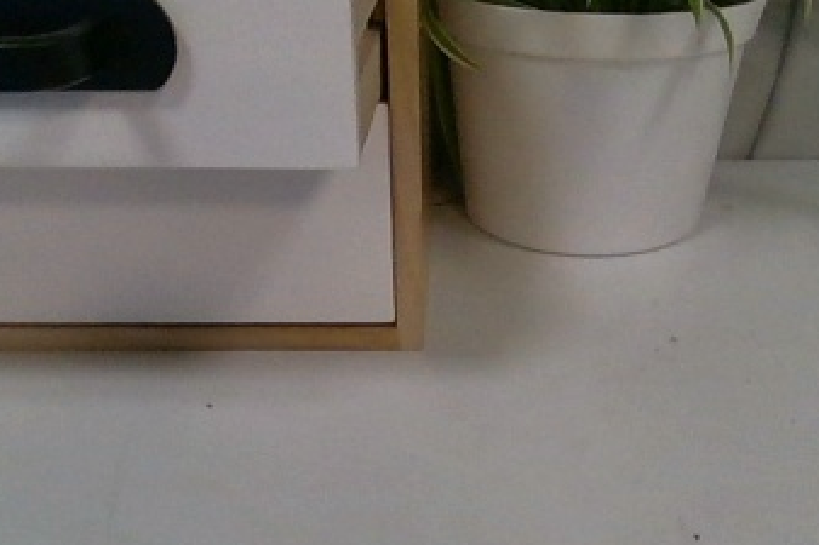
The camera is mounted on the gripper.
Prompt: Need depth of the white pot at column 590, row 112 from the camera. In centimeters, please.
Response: 48.5

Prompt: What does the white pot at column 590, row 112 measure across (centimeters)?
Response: 14.1

